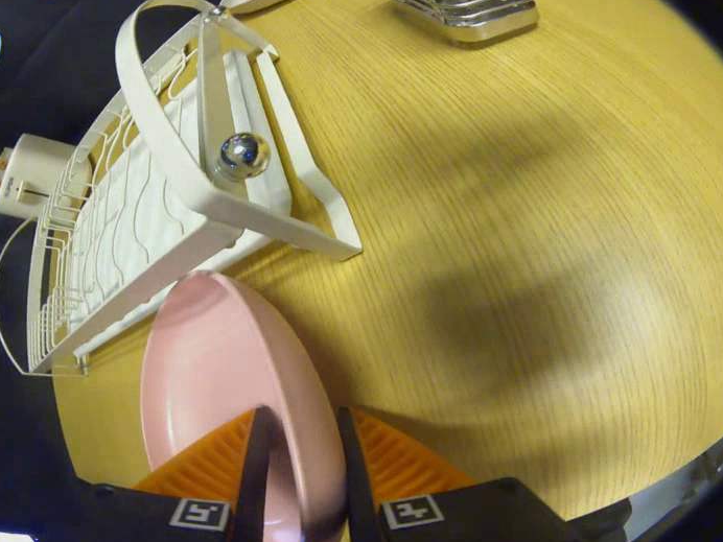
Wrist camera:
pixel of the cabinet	Cabinet not found
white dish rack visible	Yes
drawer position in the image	No drawer visible
